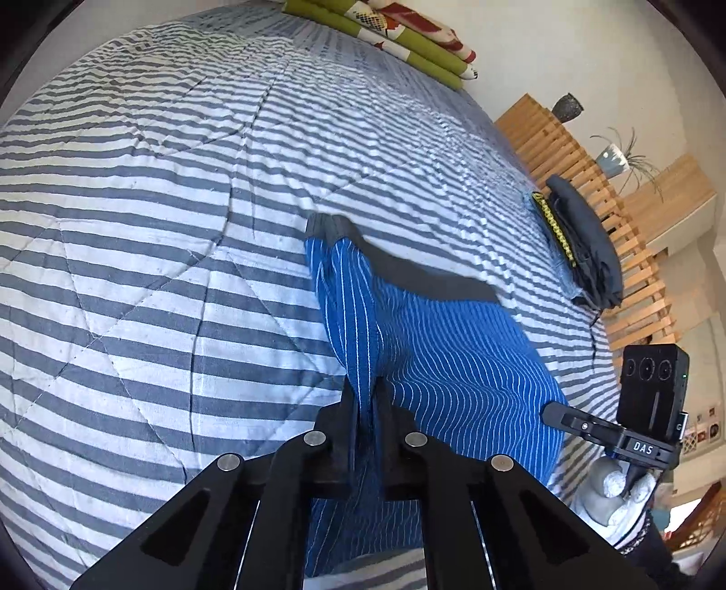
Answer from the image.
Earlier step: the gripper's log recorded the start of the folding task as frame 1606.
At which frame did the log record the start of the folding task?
Frame 1606
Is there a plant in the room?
Yes, there is.
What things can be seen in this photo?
A striped bed cover, a blue striped cloth item with a grey band, folded green and patterned fabrics, a dark folded item, a wooden slatted piece, a potted plant, black gripper fingers, and a gloved hand holding a black device.
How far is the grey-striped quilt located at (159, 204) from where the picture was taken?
Relative to the camera, the grey-striped quilt located at (159, 204) sits at a depth of 15.1 cm.
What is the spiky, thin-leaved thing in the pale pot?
Plant
